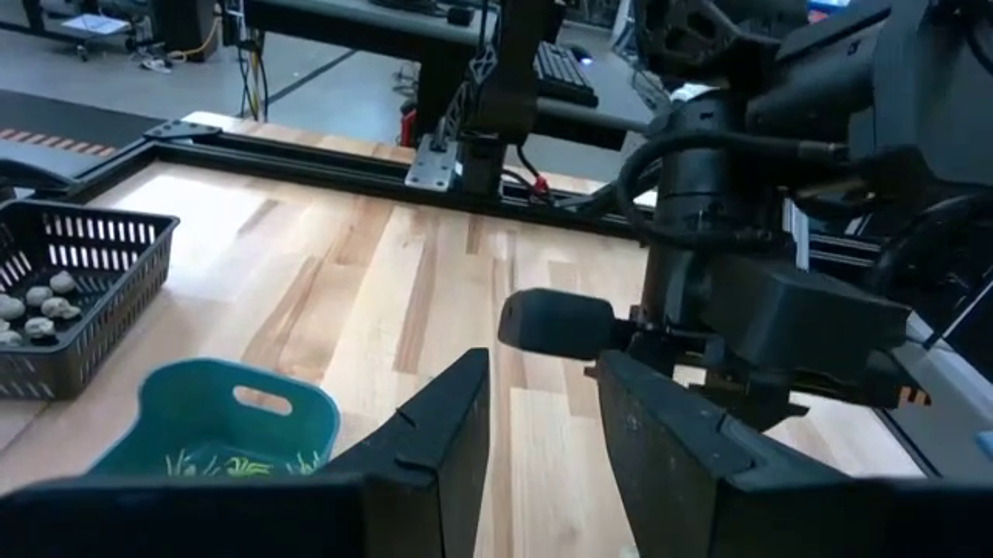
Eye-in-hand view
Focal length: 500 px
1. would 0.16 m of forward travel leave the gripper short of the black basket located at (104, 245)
Yes
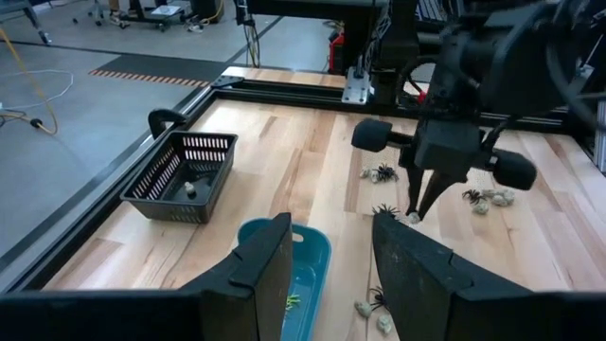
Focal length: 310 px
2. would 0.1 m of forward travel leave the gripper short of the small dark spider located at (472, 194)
Yes
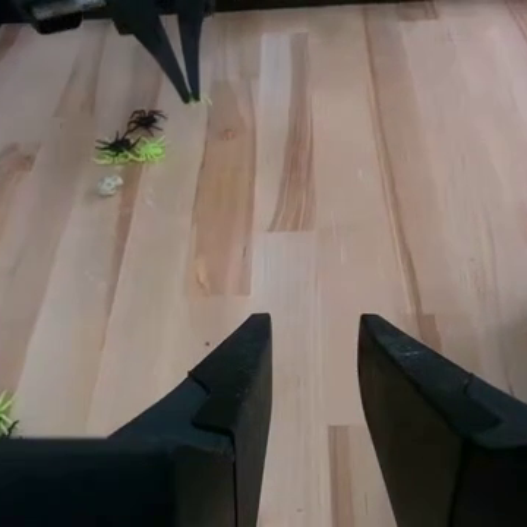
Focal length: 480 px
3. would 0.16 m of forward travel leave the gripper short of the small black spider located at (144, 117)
Yes
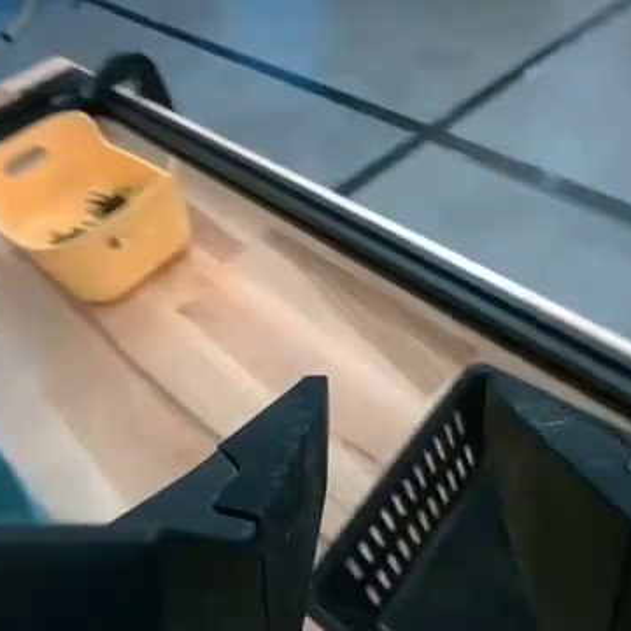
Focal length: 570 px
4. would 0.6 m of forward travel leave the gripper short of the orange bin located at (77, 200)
No
